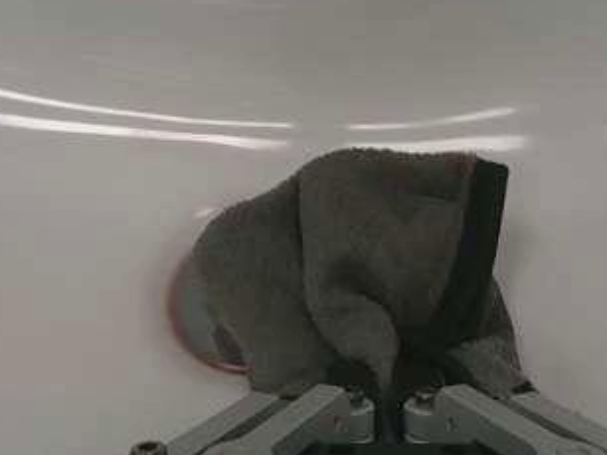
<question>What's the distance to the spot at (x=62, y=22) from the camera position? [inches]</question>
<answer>11.0</answer>
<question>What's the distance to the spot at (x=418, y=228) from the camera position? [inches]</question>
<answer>7.6</answer>
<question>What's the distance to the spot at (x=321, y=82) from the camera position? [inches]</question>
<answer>10.8</answer>
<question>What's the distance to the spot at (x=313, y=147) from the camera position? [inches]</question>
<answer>11.0</answer>
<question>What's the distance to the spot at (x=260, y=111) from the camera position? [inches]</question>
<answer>11.1</answer>
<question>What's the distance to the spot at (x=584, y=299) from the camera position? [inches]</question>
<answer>9.9</answer>
